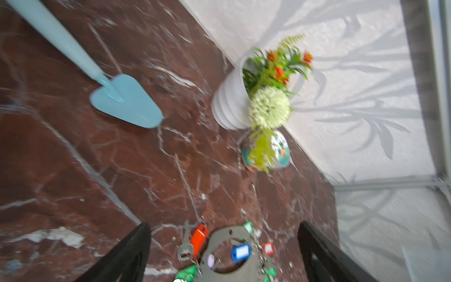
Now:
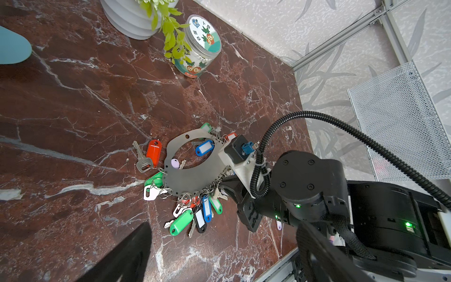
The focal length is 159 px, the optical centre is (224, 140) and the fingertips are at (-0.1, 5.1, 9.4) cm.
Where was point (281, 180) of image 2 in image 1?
out of view
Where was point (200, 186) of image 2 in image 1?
out of view
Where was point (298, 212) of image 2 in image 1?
out of view
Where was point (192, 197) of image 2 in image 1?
out of view
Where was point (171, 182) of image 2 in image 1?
out of view
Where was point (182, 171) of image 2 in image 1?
[214, 275]
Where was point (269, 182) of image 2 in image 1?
out of view
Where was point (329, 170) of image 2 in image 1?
out of view
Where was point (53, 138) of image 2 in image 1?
[133, 193]
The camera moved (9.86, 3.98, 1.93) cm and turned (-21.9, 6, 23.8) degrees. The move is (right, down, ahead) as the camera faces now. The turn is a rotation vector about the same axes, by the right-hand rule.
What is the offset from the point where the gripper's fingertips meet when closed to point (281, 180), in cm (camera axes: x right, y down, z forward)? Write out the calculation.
Same point in image 1: out of view, so can't triangulate
Estimated depth ≈ 18.0 cm
Right of the camera ≈ 6.5 cm
Down from the camera ≈ 4.2 cm
From the fingertips = (right, down, depth) - fingertips = (6.5, 4.2, 18.0) - (-0.1, 5.1, 9.4) = (6.6, -0.9, 8.6) cm
Would the fingertips close on that exact spot? no
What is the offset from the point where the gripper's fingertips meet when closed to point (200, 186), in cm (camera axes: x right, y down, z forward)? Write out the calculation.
Same point in image 1: out of view, so can't triangulate
Estimated depth ≈ 32.3 cm
Right of the camera ≈ -4.9 cm
Down from the camera ≈ 8.8 cm
From the fingertips = (right, down, depth) - fingertips = (-4.9, 8.8, 32.3) - (-0.1, 5.1, 9.4) = (-4.8, 3.7, 22.9) cm
Would the fingertips close on that exact spot? no
